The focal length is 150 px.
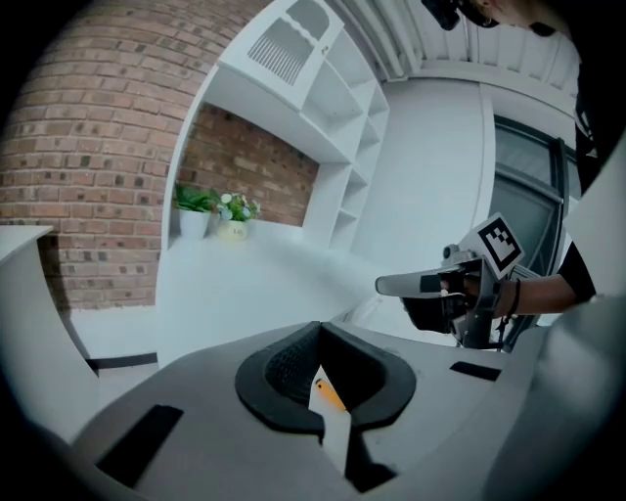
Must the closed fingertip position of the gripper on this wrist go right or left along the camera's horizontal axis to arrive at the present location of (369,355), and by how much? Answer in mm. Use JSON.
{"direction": "right", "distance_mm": 18}

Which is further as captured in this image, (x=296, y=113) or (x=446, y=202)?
(x=446, y=202)

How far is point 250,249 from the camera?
0.516 m

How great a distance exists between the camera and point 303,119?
434 mm

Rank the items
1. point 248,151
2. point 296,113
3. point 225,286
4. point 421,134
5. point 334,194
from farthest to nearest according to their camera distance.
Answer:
1. point 421,134
2. point 334,194
3. point 248,151
4. point 296,113
5. point 225,286

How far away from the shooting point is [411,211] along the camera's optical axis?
1009mm

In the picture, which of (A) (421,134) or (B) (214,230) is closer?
(B) (214,230)

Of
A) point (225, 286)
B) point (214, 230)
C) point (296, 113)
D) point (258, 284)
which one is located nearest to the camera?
point (225, 286)

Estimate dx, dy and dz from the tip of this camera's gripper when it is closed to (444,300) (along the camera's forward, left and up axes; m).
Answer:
(0.041, -0.157, -0.013)

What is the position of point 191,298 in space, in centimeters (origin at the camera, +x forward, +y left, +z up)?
(19.9, 21.1, -8.3)

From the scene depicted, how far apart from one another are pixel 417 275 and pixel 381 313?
1024 mm

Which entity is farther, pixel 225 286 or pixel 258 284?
pixel 258 284

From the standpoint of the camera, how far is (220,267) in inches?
12.89

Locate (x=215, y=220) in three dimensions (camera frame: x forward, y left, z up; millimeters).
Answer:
(525, 408, 117)

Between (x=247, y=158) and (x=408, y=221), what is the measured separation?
1.139 metres

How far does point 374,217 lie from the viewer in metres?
1.179

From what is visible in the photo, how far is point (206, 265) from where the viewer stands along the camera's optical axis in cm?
31.2

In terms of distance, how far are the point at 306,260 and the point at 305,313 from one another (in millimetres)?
323

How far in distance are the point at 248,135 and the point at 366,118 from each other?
65.0 centimetres

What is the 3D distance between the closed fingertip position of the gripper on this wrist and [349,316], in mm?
325

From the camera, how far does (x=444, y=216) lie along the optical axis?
870 millimetres

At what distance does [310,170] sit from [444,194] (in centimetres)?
99.6

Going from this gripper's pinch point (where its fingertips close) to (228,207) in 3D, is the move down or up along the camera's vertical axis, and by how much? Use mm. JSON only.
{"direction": "up", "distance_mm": 201}

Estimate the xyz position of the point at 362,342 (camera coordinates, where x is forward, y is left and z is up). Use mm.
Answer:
(75, -26, -54)

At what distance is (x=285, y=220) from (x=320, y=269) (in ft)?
1.693

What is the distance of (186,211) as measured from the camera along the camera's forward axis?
0.354m

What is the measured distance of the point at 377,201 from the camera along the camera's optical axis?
1.161 metres
